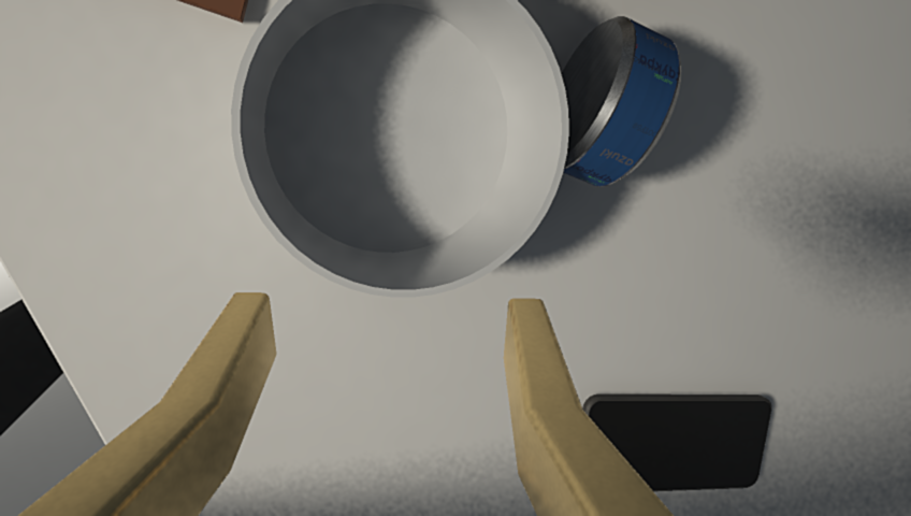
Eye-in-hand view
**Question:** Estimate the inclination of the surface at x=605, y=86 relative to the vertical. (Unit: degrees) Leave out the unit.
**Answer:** 0

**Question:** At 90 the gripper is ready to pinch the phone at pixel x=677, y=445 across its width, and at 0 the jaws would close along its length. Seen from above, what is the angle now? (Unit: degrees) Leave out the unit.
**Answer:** 4

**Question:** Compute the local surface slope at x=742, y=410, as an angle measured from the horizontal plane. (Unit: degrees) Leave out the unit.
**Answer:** 0

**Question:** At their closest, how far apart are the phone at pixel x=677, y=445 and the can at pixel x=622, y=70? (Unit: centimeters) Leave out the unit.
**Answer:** 15

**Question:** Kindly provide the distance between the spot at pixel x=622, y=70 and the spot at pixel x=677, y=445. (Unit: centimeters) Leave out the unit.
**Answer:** 27

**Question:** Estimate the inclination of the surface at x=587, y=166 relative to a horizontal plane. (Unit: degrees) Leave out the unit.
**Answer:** 61

